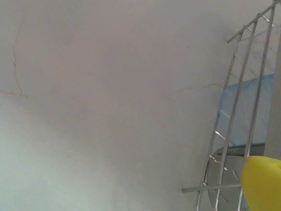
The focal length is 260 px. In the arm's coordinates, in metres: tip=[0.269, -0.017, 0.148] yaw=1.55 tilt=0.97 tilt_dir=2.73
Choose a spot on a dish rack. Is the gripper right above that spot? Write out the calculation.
Dish rack: at (252, 114)
Going straight down, the gripper lands at: (32, 181)
Offset right in the image ≈ 0.172 m
Offset up in the image ≈ 0.054 m
Image right, in the arm's axes = (cos(yaw), sin(yaw)) = (cos(1.55), sin(1.55)) = (0.021, 1.000)
Image up, in the arm's axes = (-sin(yaw), cos(yaw)) = (-1.000, 0.021)
Move = offset right × image right + offset up × image up = 0.172 × (0.021, 1.000) + 0.054 × (-1.000, 0.021) = (-0.050, 0.173) m
Goal = tip + move = (0.269, -0.017) + (-0.050, 0.173) = (0.219, 0.156) m
Length of the move = √((-0.050)² + 0.173²) = 0.180 m
Lined up (within 0.02 m)? 0.180 ≥ 0.02, so no
